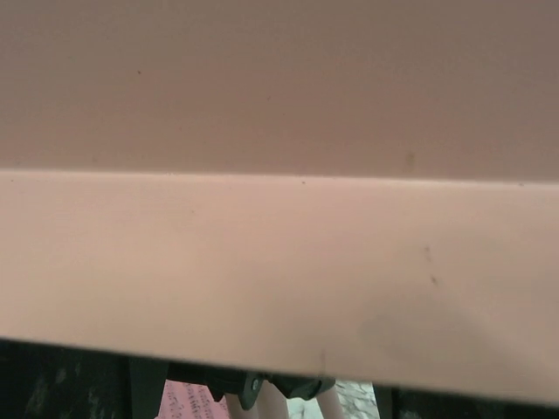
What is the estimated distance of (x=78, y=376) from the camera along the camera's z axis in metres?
0.068

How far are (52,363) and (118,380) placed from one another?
0.026 m

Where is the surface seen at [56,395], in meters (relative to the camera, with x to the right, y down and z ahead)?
(-0.043, 0.035, 0.064)

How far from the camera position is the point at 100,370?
0.077 m

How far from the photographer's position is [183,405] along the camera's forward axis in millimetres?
460

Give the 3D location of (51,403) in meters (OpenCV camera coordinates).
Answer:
(-0.044, 0.036, 0.064)

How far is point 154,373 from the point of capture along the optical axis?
0.358ft

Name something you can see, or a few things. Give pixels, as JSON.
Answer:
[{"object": "desk", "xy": [279, 219]}]

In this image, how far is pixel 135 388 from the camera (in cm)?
9.3

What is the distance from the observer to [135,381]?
93 mm

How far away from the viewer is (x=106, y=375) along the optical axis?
7.9 cm

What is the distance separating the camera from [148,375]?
104mm
